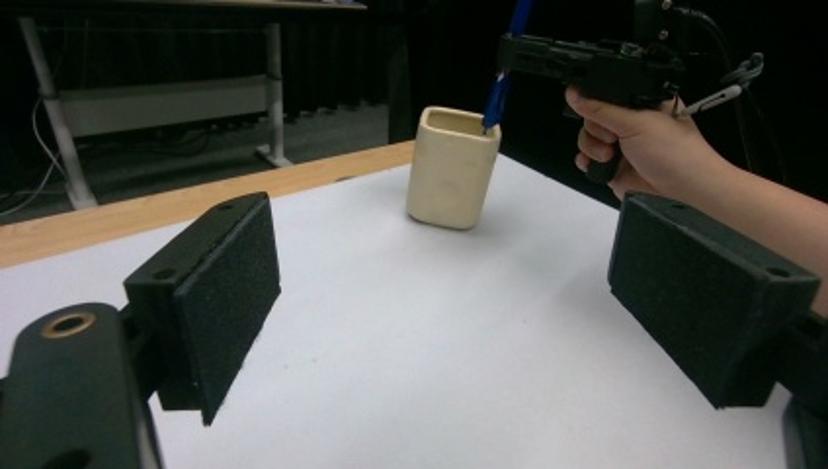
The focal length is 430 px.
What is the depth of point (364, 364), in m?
0.299
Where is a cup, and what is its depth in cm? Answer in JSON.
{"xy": [455, 149], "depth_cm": 40.6}
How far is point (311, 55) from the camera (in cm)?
223.8
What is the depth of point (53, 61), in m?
1.563
